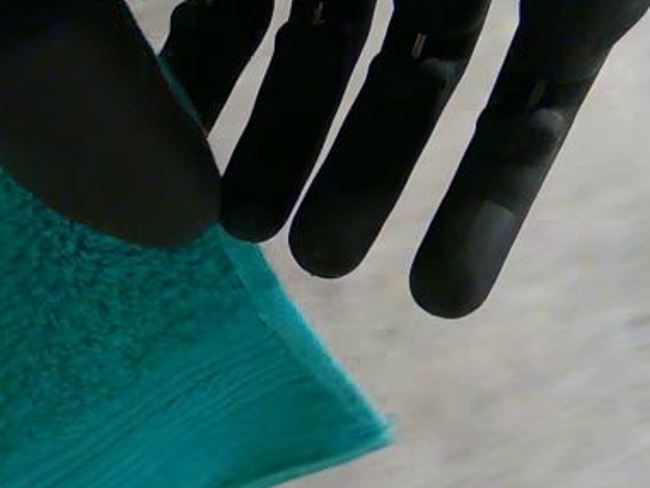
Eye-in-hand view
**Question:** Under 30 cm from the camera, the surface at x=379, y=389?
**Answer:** No.

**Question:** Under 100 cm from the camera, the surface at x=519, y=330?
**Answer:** Yes.

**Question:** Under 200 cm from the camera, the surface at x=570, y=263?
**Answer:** Yes.

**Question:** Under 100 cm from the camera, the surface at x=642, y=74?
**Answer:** Yes.

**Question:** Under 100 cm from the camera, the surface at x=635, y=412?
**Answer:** Yes.

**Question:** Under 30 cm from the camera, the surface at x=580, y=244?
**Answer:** No.

